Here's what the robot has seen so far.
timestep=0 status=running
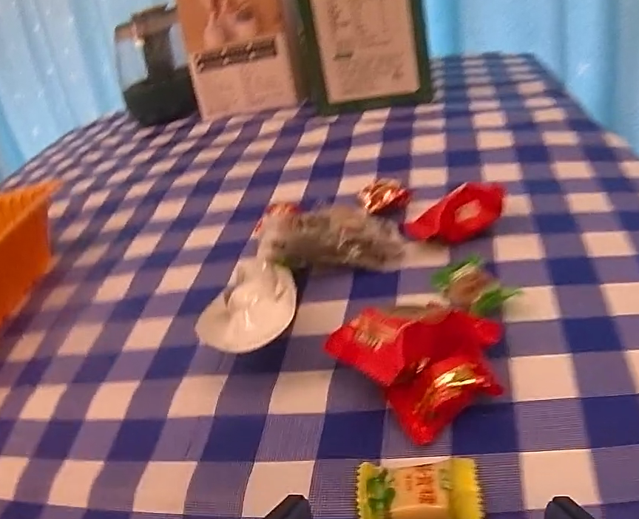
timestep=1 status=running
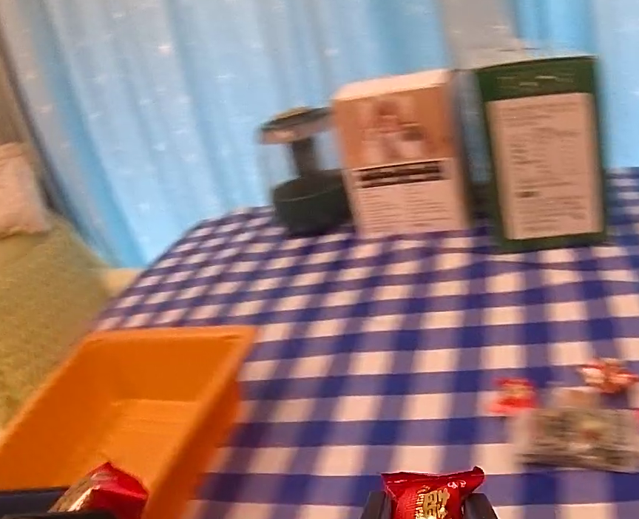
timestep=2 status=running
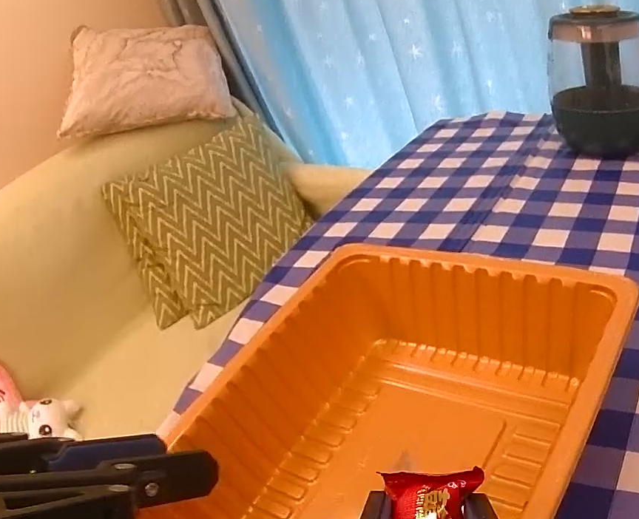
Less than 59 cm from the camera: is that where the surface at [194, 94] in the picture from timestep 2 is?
No
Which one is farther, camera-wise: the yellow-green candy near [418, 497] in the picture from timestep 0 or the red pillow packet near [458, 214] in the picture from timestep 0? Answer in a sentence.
The red pillow packet is further.
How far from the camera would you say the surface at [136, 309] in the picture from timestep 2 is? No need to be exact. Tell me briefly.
Maybe 133 cm.
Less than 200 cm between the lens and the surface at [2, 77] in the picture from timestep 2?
Yes
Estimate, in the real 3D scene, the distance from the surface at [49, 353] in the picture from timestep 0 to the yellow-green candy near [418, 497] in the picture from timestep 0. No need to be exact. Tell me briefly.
Somewhere around 27 cm.
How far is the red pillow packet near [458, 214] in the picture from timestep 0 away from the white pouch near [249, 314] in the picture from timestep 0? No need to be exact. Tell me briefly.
14 cm or so.
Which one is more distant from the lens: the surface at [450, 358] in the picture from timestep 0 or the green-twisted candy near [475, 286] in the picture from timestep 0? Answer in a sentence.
My answer is the green-twisted candy near [475, 286] in the picture from timestep 0.
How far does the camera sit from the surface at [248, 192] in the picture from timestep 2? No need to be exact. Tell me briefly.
127 cm or so.
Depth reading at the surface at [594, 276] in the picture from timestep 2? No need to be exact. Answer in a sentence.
It's about 29 cm away.
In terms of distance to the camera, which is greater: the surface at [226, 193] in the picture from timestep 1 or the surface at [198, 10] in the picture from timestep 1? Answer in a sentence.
The surface at [226, 193] in the picture from timestep 1 is deeper.
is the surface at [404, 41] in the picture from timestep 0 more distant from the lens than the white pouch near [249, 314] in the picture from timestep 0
Yes
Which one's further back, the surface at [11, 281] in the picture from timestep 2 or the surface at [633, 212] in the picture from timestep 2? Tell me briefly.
the surface at [11, 281] in the picture from timestep 2
